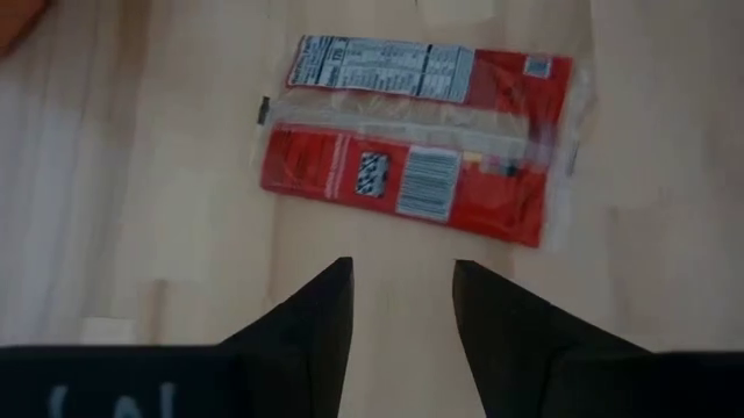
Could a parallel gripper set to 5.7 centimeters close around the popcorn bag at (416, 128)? No
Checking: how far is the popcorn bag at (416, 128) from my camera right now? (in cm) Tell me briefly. I'd estimate 21.6 centimeters.
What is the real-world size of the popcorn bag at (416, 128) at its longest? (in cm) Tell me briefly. Somewhere around 17.7 centimeters.
